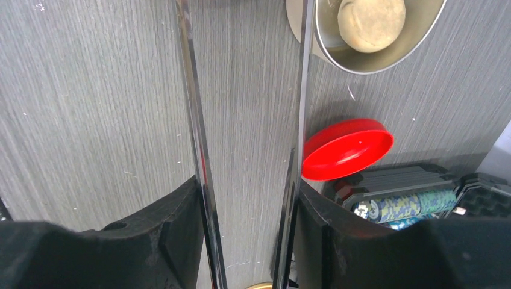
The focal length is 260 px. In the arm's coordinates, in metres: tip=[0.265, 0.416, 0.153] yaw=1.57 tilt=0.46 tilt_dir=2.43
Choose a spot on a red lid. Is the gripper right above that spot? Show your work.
Red lid: at (354, 142)
Spot straight below the gripper: (206, 99)
Error right in the image ≈ 0.179 m
Error up in the image ≈ -0.073 m
Image right, in the arm's axes = (cos(yaw), sin(yaw)) = (cos(1.57), sin(1.57)) = (0.001, 1.000)
Image up, in the arm's axes = (-sin(yaw), cos(yaw)) = (-1.000, 0.001)
Move = error right × image right + error up × image up = 0.179 × (0.001, 1.000) + (-0.073) × (-1.000, 0.001) = (0.073, 0.179) m
Target = tip + move = (0.265, 0.416) + (0.073, 0.179) = (0.338, 0.595) m
Distance to move = √(0.073² + 0.179²) = 0.193 m
Lined up (within 0.02 m)? 0.193 ≥ 0.02, so no
